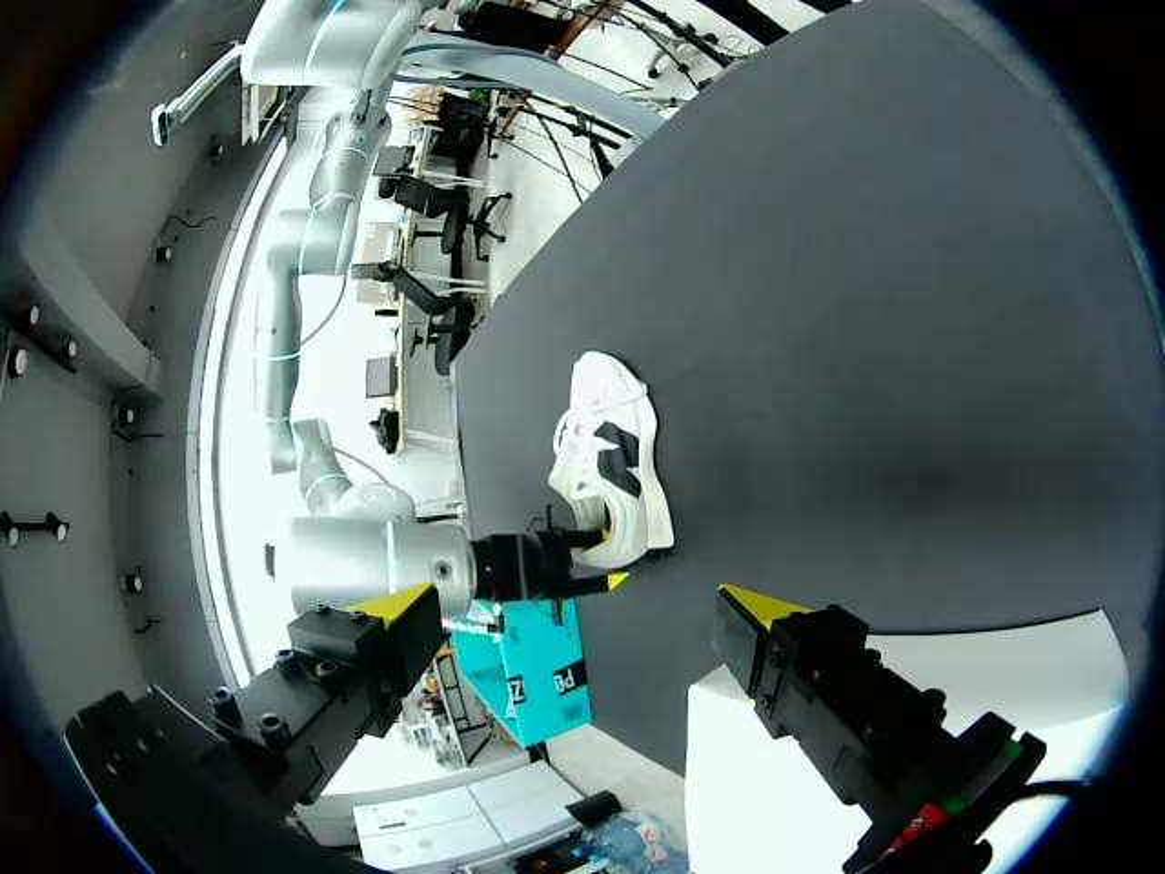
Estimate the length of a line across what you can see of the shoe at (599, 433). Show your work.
Real size ≈ 27.9 cm
Endpoints: (588, 354), (619, 566)
Size in pixels = sqrt((619 - 588)^2 + (566 - 354)^2) = 214 px
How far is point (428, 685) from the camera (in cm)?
256.4
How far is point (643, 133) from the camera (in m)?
0.782
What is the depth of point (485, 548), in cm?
35.9
